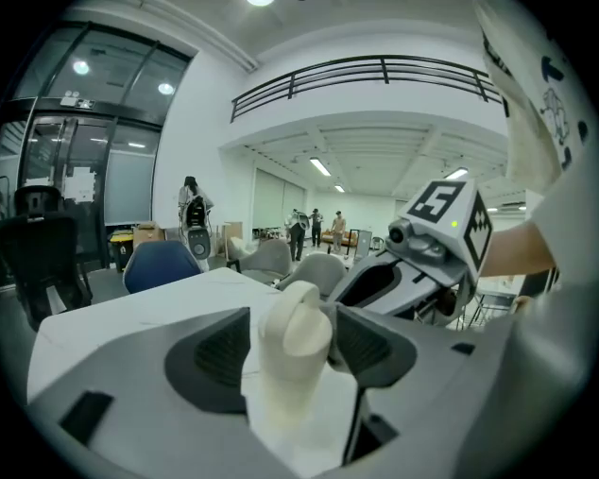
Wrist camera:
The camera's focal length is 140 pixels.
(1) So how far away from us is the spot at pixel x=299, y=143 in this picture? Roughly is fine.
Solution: 271 cm
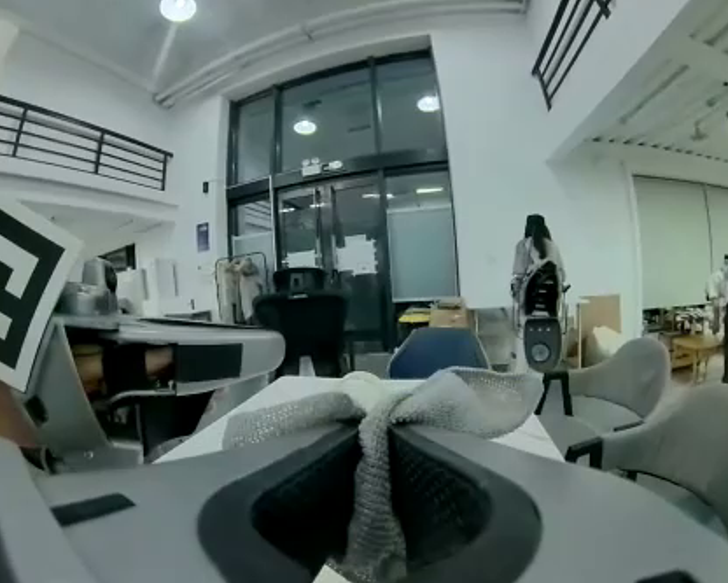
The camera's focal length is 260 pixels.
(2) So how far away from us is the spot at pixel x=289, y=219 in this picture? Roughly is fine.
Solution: 376 cm
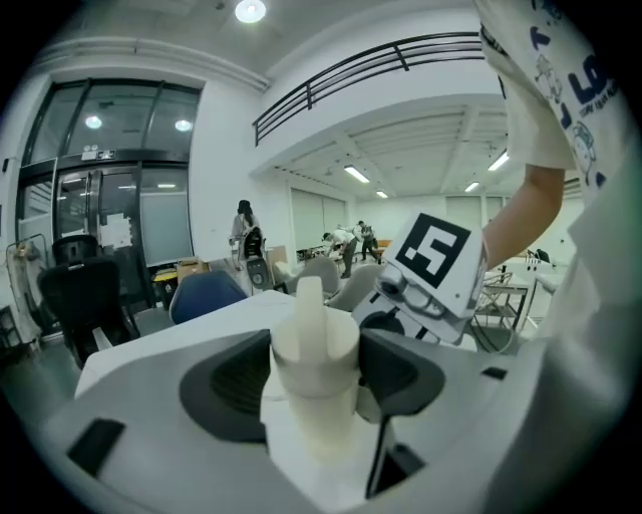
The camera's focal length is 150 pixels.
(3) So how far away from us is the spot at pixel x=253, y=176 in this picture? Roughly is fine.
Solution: 284 cm
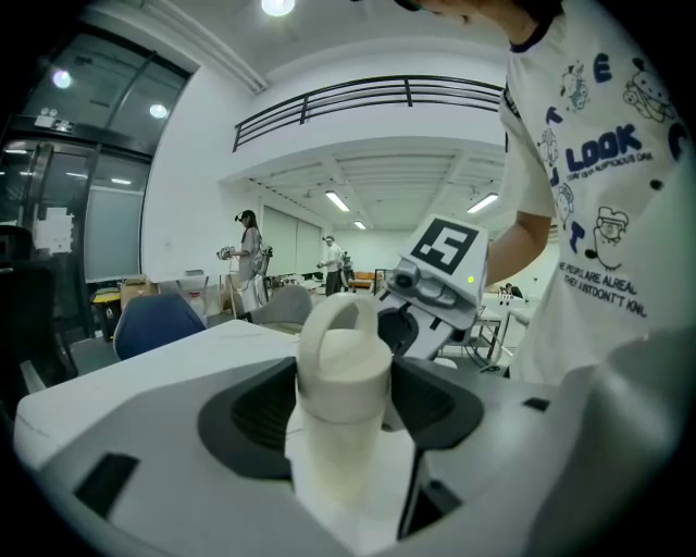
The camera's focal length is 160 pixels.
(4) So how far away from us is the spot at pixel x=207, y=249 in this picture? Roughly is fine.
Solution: 224 cm
